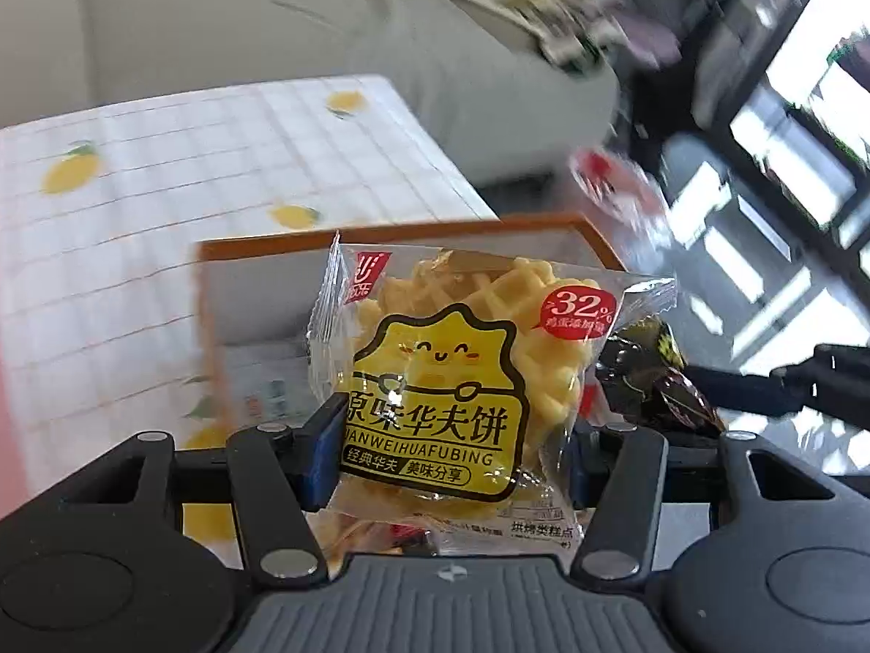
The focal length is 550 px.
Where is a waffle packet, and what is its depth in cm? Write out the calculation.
Pixel: (456, 372)
Endpoints: (460, 528), (500, 255)
Size in pixels = √((500 − 460)² + (528 − 255)²) = 276 px
Physical size ≈ 6.6 cm
Distance from the camera = focal length × physical size ÷ size in pixels = 550 × 6.6 ÷ 276 = 13.2 cm
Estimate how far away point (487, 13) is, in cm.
97.5
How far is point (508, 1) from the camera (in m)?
0.979
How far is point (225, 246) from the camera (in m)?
0.272
